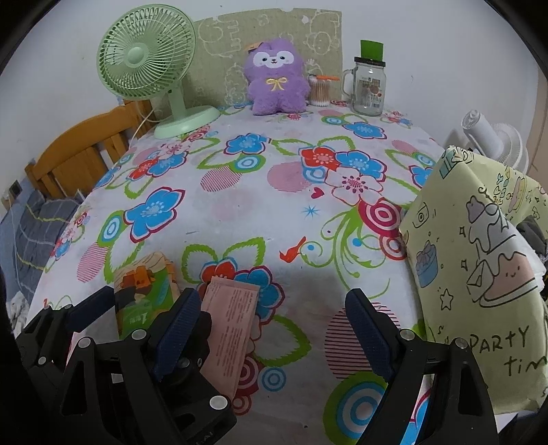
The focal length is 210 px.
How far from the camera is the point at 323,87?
40.1cm

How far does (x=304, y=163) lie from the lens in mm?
259

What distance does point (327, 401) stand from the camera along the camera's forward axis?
0.097m

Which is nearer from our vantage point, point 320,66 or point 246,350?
point 246,350

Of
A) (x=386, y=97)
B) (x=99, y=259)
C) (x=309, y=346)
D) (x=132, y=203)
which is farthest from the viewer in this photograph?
(x=386, y=97)

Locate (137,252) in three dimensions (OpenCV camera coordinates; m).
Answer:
(-0.141, 0.019, 0.188)

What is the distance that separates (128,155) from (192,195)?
0.985 feet

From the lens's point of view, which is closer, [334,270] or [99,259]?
[334,270]

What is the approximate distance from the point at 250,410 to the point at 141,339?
0.274 feet

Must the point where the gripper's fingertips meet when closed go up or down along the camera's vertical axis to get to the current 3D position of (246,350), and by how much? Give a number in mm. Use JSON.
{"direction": "down", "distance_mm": 40}

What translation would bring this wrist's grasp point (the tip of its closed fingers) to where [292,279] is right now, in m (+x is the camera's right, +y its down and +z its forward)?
(0.014, -0.003, 0.028)

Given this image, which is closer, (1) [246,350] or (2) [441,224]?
(2) [441,224]

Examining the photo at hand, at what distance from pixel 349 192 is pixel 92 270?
1.012 feet

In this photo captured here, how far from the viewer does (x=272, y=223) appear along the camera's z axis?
0.196m

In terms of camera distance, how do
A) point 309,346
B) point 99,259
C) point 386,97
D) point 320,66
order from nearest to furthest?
1. point 309,346
2. point 99,259
3. point 320,66
4. point 386,97

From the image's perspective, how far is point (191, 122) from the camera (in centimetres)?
39.8

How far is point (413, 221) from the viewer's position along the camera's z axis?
0.438 ft

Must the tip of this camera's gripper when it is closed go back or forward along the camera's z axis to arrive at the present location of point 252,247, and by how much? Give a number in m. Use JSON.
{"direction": "forward", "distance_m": 0.051}

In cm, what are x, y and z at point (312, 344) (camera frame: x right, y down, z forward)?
(2.6, 7.2, 12.4)

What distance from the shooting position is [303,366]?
115 mm

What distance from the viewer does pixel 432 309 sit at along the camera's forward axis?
0.340ft

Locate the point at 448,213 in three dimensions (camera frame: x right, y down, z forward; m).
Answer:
(0.103, -0.012, 0.092)

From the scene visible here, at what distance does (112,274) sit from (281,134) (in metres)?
0.321

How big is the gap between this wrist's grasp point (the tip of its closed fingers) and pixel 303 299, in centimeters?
2.9

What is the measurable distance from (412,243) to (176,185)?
27.6 cm

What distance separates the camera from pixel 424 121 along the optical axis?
490 mm

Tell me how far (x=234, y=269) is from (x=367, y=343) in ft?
0.382
